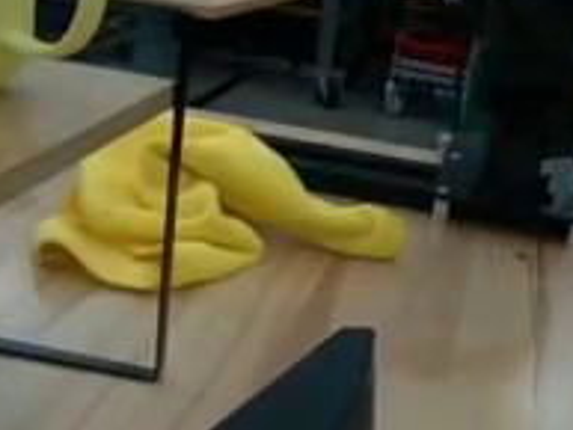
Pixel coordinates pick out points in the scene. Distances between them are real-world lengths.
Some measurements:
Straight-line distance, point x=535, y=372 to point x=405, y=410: 0.094 metres.
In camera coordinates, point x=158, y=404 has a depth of 0.466 metres.
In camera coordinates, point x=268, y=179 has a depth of 0.641 metres.
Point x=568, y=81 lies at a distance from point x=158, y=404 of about 0.400 metres.
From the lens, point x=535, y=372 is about 0.528 metres away.
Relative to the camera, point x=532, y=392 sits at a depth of 0.506 metres.
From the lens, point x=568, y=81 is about 0.694 metres away.
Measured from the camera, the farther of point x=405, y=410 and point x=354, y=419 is point x=405, y=410.
